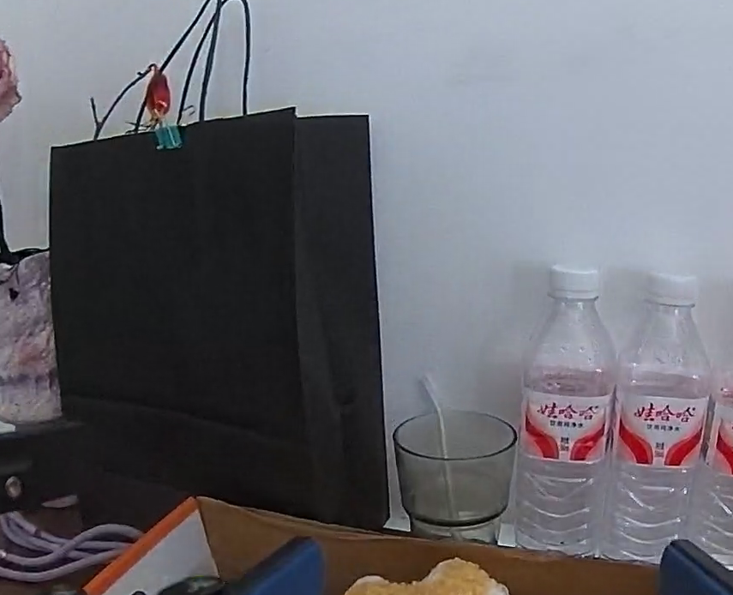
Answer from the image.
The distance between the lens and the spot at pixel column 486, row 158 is 42.0 cm.
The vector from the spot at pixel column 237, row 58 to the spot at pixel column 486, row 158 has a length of 21.7 cm.
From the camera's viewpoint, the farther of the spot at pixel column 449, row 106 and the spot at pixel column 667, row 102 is the spot at pixel column 449, row 106.
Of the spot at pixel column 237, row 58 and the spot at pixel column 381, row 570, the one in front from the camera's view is the spot at pixel column 381, row 570.
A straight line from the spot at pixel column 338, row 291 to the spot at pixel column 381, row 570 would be 17.8 cm long.
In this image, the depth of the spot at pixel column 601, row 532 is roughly 38.2 cm.
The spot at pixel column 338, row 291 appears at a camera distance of 41.3 cm.
